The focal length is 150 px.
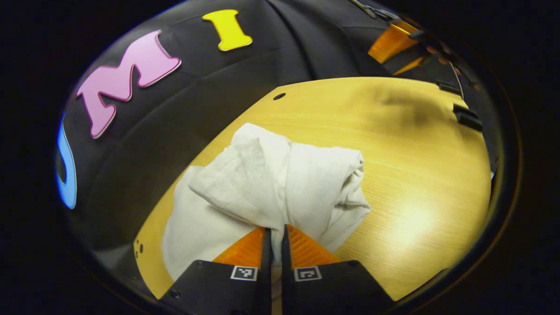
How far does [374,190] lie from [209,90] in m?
0.50

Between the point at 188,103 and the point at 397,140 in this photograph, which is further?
the point at 188,103

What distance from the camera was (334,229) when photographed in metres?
0.12

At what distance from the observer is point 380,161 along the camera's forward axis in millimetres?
158

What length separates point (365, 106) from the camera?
0.27m

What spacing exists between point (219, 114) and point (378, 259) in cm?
54.9

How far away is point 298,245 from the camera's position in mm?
90

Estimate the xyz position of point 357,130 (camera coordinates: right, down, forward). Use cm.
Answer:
(13.1, -5.4, 22.4)

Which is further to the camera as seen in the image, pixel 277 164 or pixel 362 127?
pixel 362 127

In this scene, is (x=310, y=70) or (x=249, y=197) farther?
(x=310, y=70)

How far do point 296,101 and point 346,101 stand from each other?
0.19m

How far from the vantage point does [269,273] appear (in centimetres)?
5.8

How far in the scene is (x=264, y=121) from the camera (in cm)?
44.4

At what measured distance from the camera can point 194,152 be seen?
1.446 ft

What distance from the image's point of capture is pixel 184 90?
0.33 metres

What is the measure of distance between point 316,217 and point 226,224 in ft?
0.32

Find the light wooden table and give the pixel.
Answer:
(413, 188)

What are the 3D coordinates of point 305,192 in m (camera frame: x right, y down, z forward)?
(0.024, 0.038, 0.135)

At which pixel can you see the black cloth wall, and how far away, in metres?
[176,109], 0.336 metres
